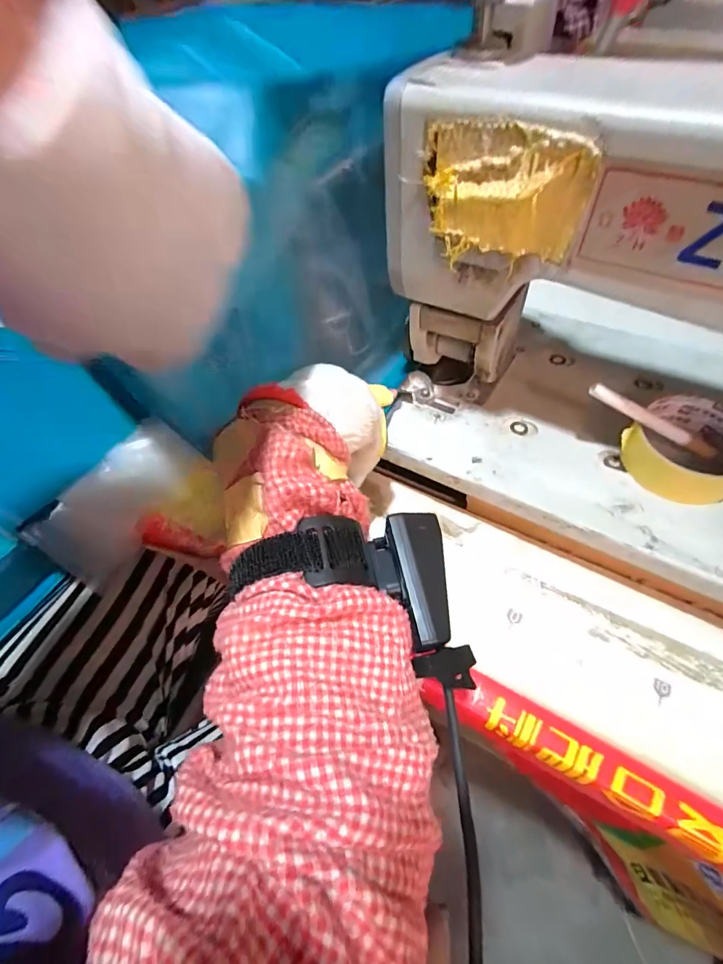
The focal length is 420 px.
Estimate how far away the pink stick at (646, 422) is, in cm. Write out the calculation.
Endpoints: (590, 387), (715, 457)
True span ≈ 10.1 cm
Apparent span = √((715 − 590)² + (457 − 387)²) = 143 px
Distance from the camera = focal length × true span ÷ apparent span = 420 × 10.1 ÷ 143 = 29.7 cm
